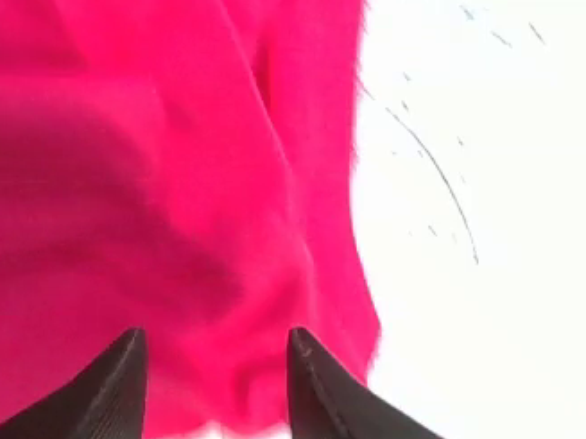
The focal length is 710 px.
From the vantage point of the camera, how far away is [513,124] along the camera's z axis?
0.803 ft

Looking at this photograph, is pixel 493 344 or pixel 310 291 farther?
pixel 493 344

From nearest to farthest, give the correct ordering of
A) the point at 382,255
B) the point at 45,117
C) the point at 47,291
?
the point at 45,117 → the point at 47,291 → the point at 382,255

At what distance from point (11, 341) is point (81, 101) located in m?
0.060

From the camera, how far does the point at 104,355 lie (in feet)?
0.397

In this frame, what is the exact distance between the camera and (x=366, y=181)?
0.716ft

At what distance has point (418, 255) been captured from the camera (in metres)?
0.238

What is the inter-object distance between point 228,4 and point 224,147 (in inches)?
1.30

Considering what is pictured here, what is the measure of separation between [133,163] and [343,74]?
2.87 inches

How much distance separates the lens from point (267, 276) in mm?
171

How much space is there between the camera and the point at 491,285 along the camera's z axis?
26.1 centimetres

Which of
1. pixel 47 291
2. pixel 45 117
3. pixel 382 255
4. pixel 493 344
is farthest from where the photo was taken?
pixel 493 344

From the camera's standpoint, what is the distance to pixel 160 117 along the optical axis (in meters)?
0.154

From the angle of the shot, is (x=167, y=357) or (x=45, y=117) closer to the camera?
(x=45, y=117)

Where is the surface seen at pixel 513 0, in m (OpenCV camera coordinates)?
(0.068, -0.068, 0.231)

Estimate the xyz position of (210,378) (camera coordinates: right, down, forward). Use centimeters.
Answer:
(-2.1, 4.1, 17.7)

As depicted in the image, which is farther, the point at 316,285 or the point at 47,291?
the point at 316,285

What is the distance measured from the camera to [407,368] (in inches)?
9.83

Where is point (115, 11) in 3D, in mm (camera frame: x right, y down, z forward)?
(-38, -44, 148)

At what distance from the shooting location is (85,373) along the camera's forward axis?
0.365ft

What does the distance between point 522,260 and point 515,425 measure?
2.88 inches

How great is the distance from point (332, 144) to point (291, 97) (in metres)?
0.023

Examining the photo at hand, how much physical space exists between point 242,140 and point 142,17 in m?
0.036
